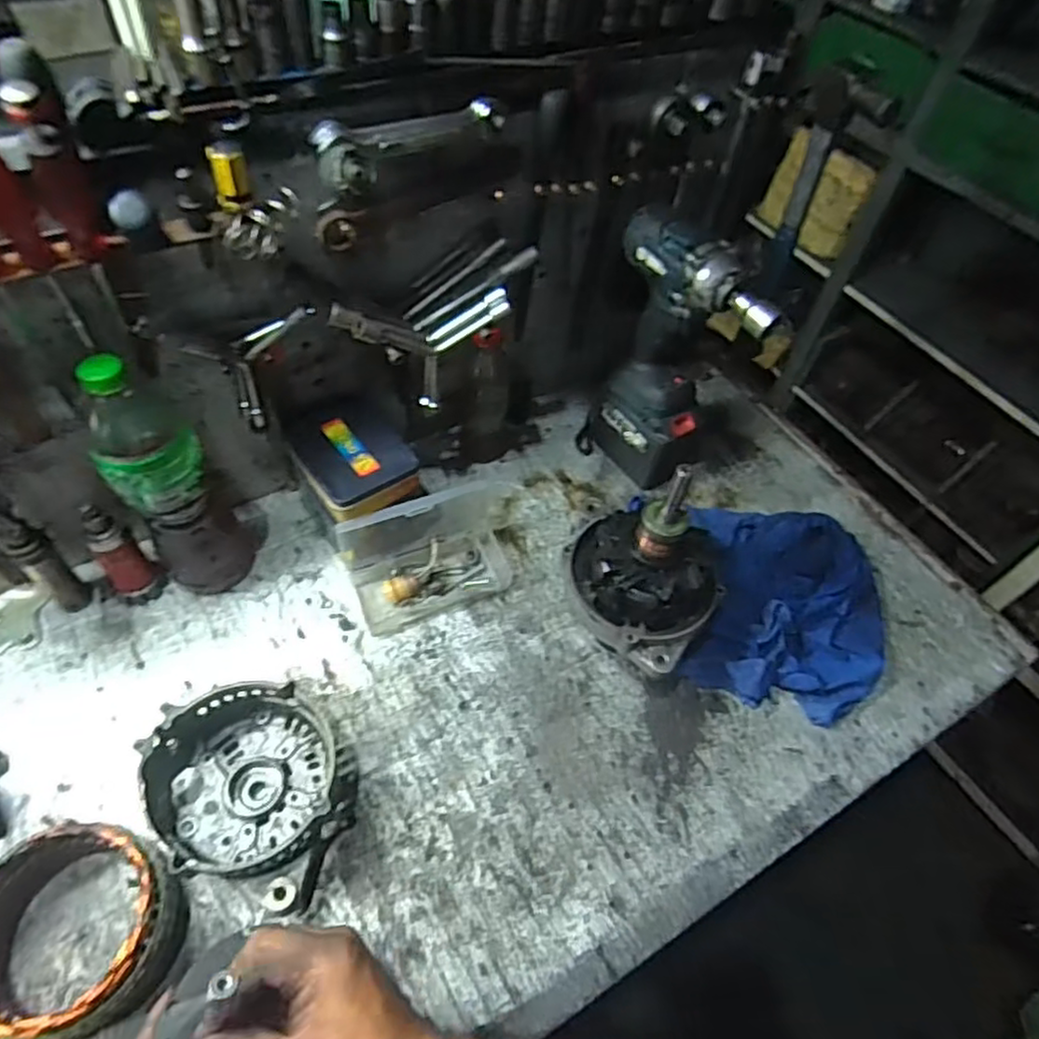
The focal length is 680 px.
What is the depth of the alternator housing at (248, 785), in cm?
56.0
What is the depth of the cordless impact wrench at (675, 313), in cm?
73.6
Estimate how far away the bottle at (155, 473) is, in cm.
61.1
